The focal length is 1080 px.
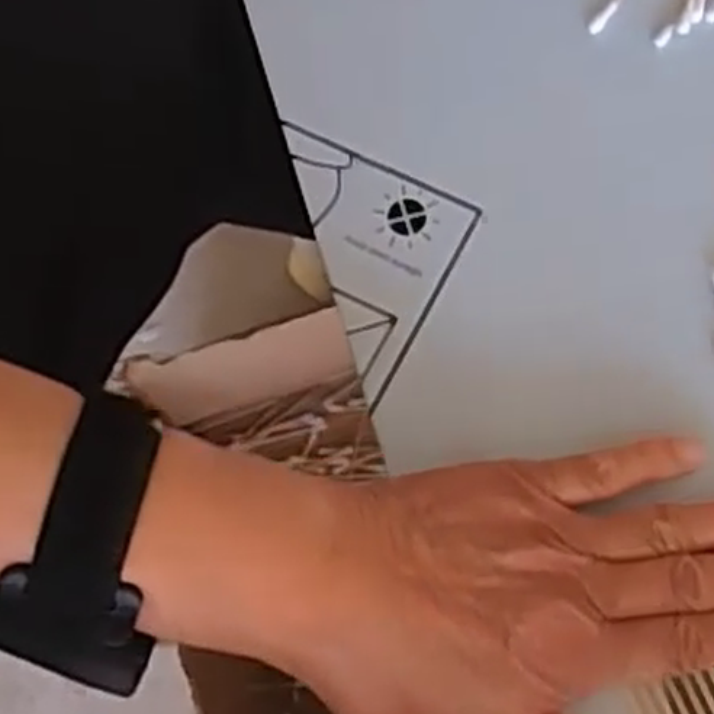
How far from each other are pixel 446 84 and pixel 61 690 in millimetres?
575

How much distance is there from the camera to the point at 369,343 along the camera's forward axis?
0.39 metres

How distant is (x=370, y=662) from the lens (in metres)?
0.31

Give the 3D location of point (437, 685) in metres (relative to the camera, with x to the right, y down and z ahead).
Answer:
(0.024, 0.095, 0.310)

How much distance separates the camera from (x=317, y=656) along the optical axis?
30.8cm

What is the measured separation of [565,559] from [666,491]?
46 millimetres

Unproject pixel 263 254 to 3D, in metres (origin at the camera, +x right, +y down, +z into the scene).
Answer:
(-0.068, -0.077, 0.861)

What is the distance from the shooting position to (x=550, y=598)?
31.9 centimetres

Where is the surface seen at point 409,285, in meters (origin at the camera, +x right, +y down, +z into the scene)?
(0.020, -0.025, 0.390)

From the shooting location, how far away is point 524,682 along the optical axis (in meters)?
0.31

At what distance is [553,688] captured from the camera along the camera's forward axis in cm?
31.7

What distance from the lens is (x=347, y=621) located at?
30.4 centimetres

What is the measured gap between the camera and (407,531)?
0.32 metres

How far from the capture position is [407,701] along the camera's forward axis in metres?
0.31
